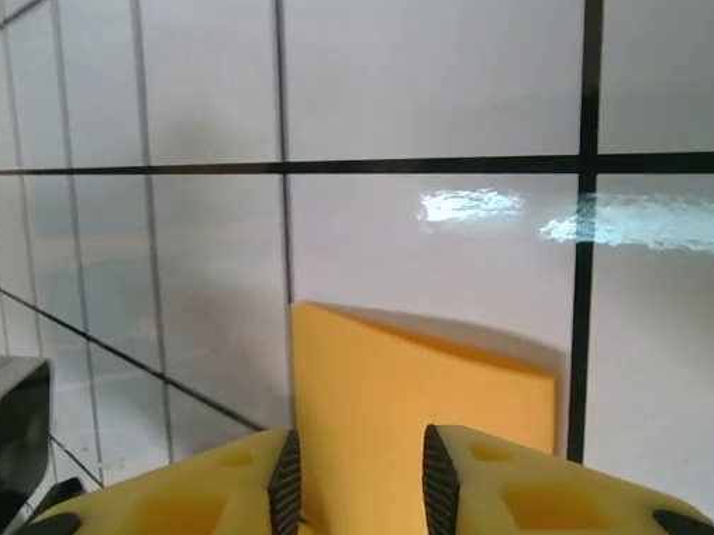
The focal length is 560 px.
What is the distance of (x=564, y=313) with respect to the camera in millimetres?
124

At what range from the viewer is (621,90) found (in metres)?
0.108

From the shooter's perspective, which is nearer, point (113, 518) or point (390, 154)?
point (113, 518)

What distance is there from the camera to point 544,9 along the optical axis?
0.380 feet

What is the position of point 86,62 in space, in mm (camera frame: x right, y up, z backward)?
(-141, 107, -283)

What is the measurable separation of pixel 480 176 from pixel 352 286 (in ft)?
0.180

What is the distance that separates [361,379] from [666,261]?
94mm

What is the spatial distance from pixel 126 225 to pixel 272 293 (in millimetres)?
120

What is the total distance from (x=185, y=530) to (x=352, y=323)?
0.103 m

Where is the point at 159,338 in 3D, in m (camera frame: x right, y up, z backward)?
(-0.095, -0.034, -0.267)

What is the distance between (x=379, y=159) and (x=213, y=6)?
9.8 cm

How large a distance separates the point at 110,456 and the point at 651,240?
0.333m

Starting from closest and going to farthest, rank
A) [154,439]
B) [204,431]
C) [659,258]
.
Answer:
[659,258]
[204,431]
[154,439]

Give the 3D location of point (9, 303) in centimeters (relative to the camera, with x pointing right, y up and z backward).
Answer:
(-29.1, -3.0, -46.0)

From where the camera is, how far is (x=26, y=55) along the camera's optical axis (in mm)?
348

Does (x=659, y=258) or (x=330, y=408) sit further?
(x=330, y=408)

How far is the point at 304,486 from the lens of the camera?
0.201m

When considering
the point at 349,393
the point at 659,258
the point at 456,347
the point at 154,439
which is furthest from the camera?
the point at 154,439

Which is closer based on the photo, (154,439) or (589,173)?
(589,173)

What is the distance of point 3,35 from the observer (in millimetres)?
375

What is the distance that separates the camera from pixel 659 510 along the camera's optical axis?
6.4 cm

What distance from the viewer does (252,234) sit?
0.659 ft

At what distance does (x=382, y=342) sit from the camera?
0.536ft
